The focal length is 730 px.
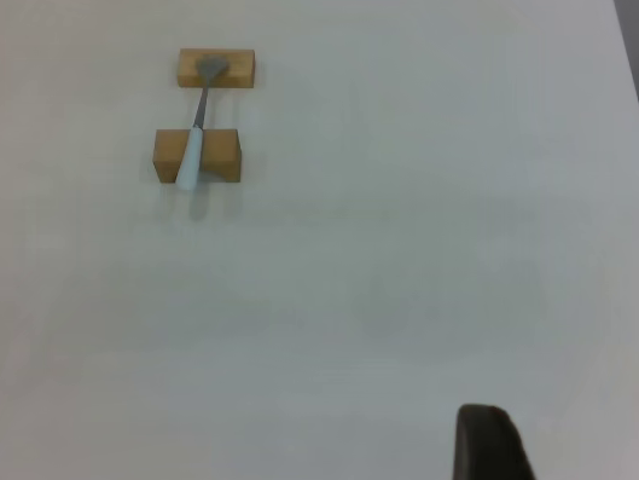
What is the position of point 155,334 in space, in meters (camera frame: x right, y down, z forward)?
(-0.112, 0.064, 0.500)

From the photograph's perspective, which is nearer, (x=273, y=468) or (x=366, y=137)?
(x=273, y=468)

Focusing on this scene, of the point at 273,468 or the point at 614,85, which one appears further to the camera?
the point at 614,85

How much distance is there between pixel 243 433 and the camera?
0.466 metres

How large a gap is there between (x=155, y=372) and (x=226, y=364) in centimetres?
4.7

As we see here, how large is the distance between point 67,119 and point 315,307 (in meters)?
0.258

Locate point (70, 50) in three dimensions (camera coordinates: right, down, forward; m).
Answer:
(-0.210, -0.160, 0.627)

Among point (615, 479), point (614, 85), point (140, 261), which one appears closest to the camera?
point (615, 479)

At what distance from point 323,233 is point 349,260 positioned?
0.096 ft

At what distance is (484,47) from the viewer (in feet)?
2.077

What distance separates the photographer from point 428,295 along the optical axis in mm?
516

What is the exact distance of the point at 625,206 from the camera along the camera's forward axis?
21.83 inches

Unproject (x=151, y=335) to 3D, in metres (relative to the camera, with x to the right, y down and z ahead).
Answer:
(-0.114, 0.065, 0.499)

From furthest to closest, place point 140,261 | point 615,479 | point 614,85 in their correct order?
1. point 614,85
2. point 140,261
3. point 615,479

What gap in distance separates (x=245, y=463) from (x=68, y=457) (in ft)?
0.363

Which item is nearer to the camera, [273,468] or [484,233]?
[273,468]

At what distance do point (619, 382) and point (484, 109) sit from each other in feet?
0.782

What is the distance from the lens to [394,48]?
0.631 metres

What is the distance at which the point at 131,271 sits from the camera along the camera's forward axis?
20.60 inches

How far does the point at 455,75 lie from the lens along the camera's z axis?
2.025ft

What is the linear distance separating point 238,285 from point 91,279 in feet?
0.341

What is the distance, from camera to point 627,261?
531 mm

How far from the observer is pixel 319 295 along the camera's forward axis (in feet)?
1.689
